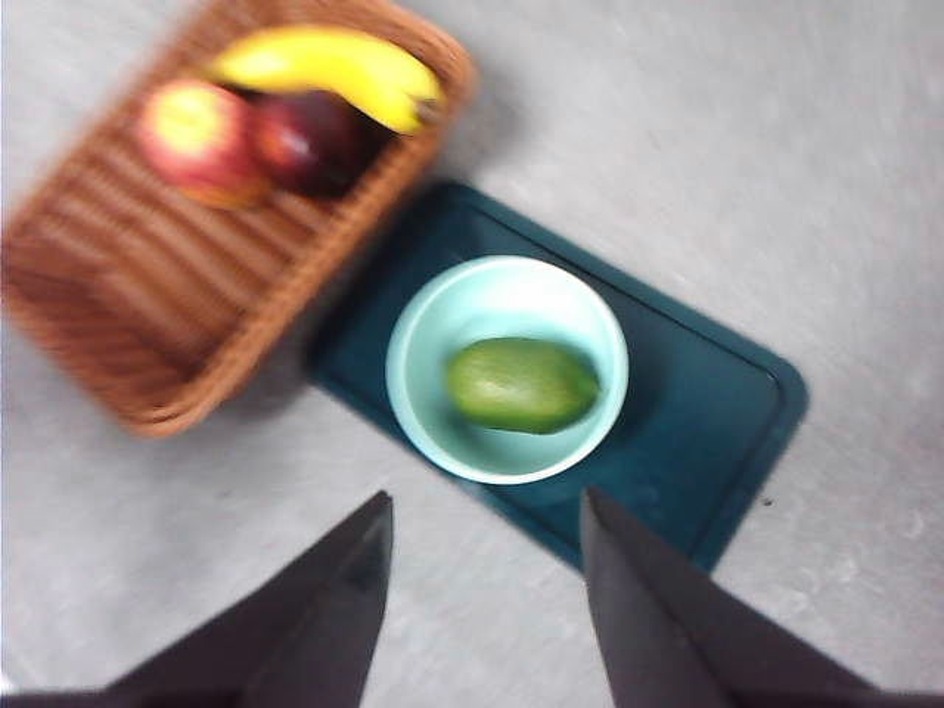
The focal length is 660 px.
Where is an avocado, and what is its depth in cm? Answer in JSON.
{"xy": [519, 384], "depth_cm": 34.1}
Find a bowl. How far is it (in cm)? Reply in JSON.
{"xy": [496, 295], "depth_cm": 37.1}
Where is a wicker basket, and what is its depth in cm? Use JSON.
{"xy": [158, 295], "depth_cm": 43.9}
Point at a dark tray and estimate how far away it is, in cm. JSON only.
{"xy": [713, 409], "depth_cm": 37.1}
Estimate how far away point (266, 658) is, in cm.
7.2
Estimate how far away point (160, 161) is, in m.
0.391
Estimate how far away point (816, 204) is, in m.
0.398
